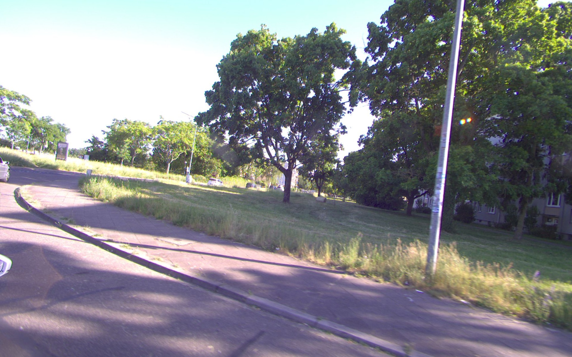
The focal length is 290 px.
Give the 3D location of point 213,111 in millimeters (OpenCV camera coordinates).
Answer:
(-5535, -5441, 22037)

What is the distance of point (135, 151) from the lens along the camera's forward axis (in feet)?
194

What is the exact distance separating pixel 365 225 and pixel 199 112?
16.2 m

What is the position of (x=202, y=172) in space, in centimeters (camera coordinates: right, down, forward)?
(-1939, -303, 6750)

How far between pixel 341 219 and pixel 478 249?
7.68m

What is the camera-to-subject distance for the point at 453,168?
40.8 feet

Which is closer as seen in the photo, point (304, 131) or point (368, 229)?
point (368, 229)

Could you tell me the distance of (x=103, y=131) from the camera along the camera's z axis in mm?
65056

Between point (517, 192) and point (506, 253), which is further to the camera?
point (517, 192)

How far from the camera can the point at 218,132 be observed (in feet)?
78.0

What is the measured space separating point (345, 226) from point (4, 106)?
60.7m

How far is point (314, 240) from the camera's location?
304 inches

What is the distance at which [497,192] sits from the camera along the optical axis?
755 inches

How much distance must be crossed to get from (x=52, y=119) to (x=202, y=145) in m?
28.0

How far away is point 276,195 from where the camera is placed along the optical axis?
3885cm

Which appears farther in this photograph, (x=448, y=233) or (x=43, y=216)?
(x=448, y=233)

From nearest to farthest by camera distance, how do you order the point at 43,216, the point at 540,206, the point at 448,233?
the point at 43,216 < the point at 448,233 < the point at 540,206

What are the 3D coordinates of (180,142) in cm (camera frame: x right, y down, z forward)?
(-2165, -858, 5944)

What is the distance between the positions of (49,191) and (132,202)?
5.35 m

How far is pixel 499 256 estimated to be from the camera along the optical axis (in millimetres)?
10885

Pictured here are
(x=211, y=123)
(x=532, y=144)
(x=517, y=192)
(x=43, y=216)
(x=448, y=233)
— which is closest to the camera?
(x=43, y=216)

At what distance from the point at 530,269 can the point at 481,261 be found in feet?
3.87

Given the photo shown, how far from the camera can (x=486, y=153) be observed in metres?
15.1
